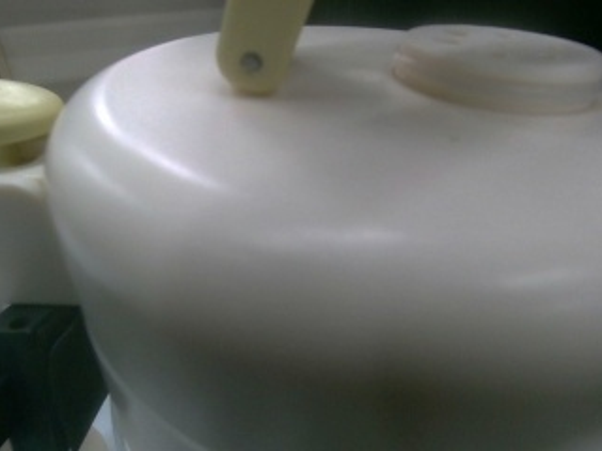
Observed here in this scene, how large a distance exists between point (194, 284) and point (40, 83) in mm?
1382

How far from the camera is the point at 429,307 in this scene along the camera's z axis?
4.4 centimetres

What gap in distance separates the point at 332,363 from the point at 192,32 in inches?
56.43

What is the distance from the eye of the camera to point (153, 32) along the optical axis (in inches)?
48.53

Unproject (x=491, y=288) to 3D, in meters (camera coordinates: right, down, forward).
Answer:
(0.021, 0.007, 0.045)

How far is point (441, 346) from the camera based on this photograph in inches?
1.70

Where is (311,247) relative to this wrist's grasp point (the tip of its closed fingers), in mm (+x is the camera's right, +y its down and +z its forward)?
(-5, -5, -69)

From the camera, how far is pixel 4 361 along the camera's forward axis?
0.187 ft

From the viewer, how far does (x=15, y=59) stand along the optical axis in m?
1.079

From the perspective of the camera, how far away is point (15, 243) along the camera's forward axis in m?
0.061

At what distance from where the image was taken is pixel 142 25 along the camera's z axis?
1208mm

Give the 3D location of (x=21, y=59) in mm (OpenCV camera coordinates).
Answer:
(-765, -456, 1088)

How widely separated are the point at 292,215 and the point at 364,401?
22mm

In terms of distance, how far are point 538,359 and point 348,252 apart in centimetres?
2.3

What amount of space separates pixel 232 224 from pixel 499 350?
3.2 centimetres

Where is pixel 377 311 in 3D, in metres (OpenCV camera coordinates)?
(0.008, 0.009, 0.043)

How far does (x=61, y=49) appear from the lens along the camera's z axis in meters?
1.137

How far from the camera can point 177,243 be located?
46mm

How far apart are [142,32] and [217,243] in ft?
4.583

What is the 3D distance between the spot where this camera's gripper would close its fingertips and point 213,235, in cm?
7.0
